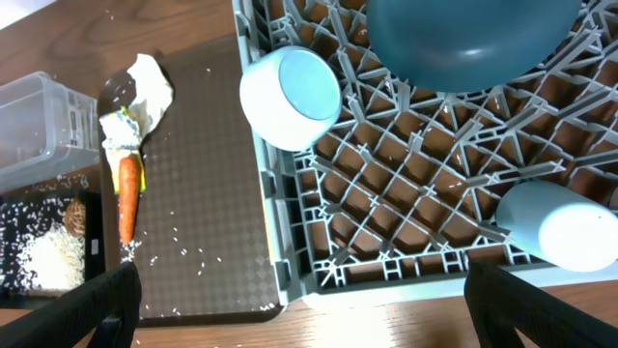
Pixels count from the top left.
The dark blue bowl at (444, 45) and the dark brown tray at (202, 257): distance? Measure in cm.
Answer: 40.4 cm
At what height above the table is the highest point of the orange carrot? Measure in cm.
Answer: 2.4 cm
